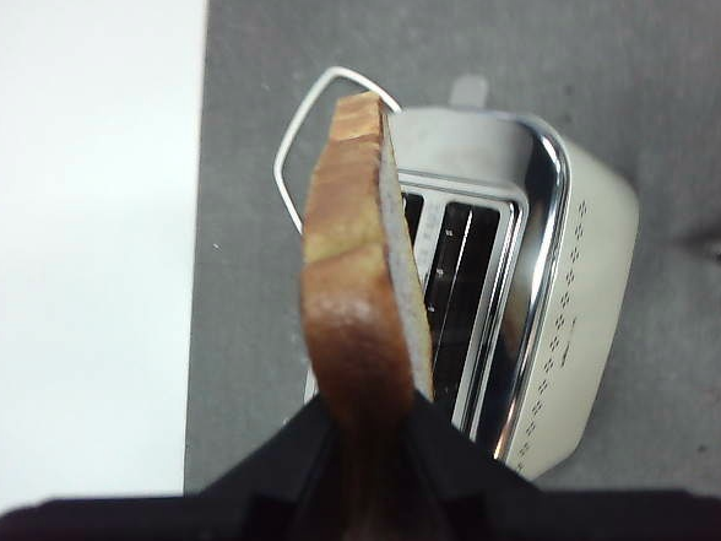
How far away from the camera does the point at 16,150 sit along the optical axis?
610 mm

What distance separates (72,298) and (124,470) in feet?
0.763

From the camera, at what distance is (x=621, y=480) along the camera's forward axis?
0.431 m

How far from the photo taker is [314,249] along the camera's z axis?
0.326ft

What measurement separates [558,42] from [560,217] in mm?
255

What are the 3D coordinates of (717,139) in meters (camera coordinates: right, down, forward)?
(0.257, -0.094, 0.399)

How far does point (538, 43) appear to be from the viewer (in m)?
0.487

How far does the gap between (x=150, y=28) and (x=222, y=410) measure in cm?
50.3

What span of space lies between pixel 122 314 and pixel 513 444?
0.555 m

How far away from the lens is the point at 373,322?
0.302ft

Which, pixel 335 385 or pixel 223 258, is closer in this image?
pixel 335 385

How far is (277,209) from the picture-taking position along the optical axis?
2.234ft

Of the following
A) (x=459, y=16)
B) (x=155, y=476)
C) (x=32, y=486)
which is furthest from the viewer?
(x=155, y=476)

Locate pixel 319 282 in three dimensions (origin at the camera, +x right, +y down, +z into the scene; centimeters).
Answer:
(-0.7, 0.2, 9.4)

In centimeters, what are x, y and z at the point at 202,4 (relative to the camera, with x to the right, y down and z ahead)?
(-21.9, -37.1, 78.5)

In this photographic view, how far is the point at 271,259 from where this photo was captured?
684 millimetres

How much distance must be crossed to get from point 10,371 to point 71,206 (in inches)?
7.64

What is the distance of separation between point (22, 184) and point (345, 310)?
2.126 feet

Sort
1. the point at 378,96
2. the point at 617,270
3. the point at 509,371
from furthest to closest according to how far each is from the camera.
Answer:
the point at 617,270
the point at 509,371
the point at 378,96

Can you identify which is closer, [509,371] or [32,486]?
[509,371]

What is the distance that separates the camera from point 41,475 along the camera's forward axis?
64.2 centimetres

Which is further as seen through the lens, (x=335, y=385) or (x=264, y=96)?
(x=264, y=96)

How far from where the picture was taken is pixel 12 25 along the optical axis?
0.602 metres
